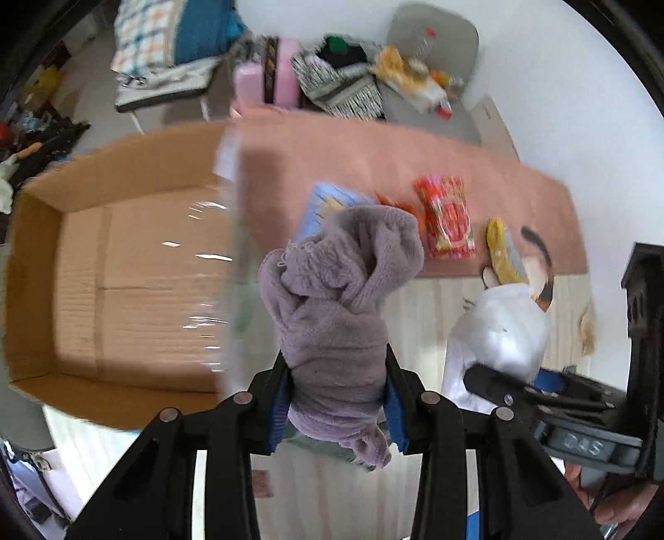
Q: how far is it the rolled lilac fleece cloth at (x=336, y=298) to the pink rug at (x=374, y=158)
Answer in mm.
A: Approximately 310 millimetres.
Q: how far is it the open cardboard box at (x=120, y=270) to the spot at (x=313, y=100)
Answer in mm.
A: Approximately 777 millimetres.
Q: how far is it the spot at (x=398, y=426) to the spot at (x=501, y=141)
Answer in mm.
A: Approximately 966 millimetres.
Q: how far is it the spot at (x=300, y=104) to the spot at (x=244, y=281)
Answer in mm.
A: Approximately 791 millimetres.
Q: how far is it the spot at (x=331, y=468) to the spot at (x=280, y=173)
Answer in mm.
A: Approximately 393 millimetres.
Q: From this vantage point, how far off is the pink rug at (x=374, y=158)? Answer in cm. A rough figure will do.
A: Approximately 34 centimetres.
